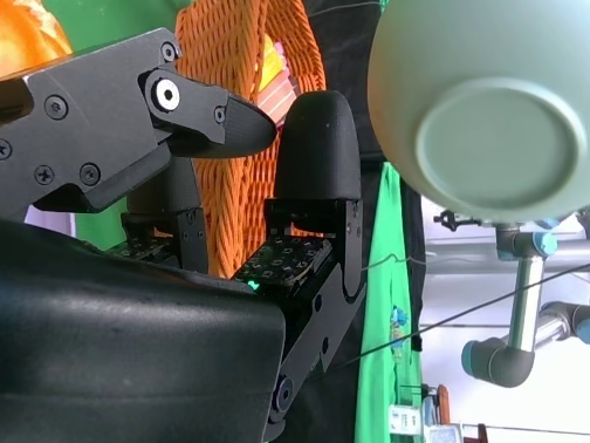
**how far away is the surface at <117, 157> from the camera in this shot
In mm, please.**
Close to 96 millimeters.

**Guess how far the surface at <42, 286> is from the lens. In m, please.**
It's about 0.064 meters away.

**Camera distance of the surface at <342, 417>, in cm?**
Somewhere near 78.8 centimeters.

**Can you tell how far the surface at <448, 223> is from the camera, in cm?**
That's 153.6 centimeters.

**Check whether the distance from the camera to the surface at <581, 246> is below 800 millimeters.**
Nope.

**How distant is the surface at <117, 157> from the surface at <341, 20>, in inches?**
roughly 44.5 inches

